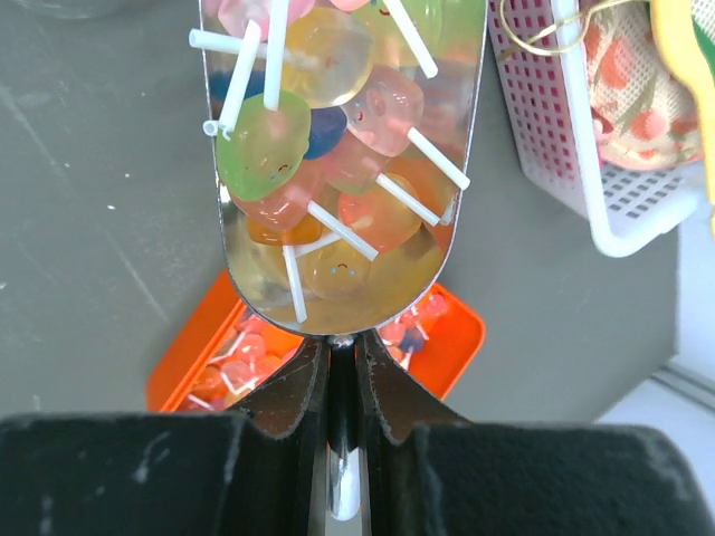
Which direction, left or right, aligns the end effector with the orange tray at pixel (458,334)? right
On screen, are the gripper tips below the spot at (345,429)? no
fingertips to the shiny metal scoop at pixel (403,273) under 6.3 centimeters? yes
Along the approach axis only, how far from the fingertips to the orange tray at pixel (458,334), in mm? 115
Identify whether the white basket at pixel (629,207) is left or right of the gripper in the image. right
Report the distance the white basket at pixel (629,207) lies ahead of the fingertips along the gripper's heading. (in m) 0.166
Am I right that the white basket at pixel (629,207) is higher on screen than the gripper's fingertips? yes
